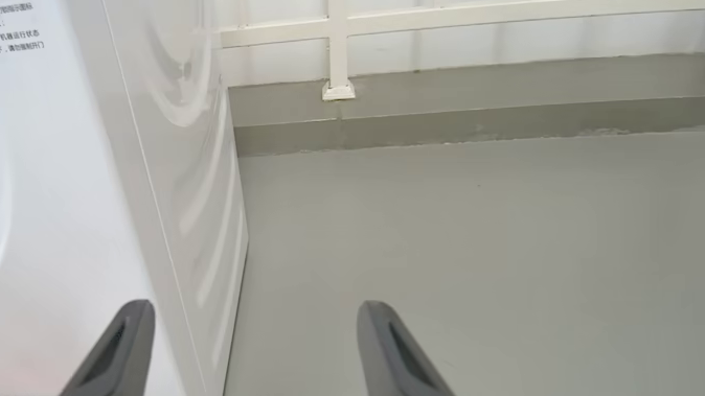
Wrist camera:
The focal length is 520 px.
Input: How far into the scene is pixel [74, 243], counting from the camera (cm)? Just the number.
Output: 34.1
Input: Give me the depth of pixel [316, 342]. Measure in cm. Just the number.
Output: 68.9
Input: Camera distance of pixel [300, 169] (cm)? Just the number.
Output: 109.9
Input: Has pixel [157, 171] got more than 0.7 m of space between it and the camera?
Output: no
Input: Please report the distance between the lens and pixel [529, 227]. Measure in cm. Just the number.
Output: 91.5
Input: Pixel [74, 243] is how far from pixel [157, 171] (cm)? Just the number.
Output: 8.9
